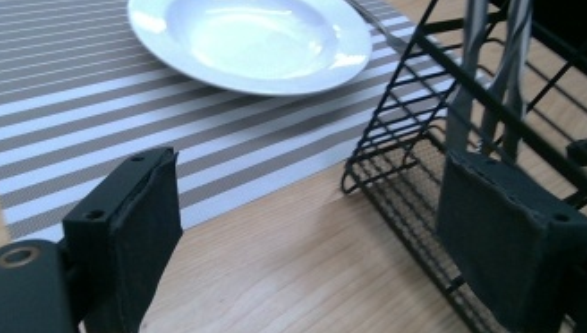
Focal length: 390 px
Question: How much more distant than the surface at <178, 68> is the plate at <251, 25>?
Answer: Roughly 0.109 m.

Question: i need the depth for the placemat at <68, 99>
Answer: About 0.283 m.

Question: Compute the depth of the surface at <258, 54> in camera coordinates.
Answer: Approximately 0.355 m.

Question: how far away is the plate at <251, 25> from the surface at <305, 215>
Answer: It comes to 0.217 m.

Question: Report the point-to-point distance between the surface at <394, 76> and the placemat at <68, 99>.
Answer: Just about 0.232 m.

